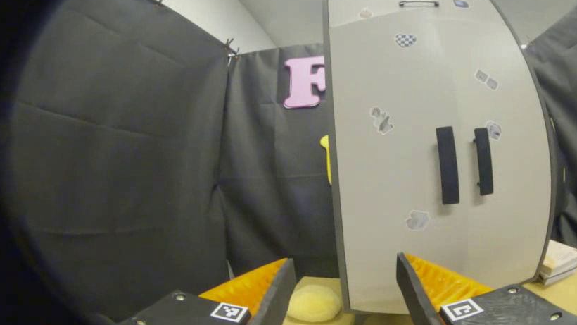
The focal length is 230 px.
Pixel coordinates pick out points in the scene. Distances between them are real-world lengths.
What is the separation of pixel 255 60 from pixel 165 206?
102.0 centimetres

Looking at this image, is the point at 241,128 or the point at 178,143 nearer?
the point at 178,143

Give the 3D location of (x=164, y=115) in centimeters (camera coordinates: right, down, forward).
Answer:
(-54.8, -20.8, 84.6)

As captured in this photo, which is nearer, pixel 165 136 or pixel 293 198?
pixel 165 136

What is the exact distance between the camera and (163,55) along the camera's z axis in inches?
31.89

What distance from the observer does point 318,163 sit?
100.6 cm

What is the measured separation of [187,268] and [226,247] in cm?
28.5

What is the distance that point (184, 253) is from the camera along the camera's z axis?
2.643 feet

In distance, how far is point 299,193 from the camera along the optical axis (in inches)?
39.86

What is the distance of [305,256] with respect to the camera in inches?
39.88

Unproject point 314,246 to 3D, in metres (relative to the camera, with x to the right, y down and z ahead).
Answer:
(0.106, 0.453, 1.001)

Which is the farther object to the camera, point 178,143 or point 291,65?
point 291,65

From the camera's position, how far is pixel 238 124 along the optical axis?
113.9cm

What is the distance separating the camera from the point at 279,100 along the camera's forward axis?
44.24 inches

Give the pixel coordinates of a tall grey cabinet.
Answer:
[386,184]

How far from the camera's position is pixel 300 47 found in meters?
1.192

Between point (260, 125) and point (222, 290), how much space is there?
1.055 m

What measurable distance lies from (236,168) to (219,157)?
121 millimetres
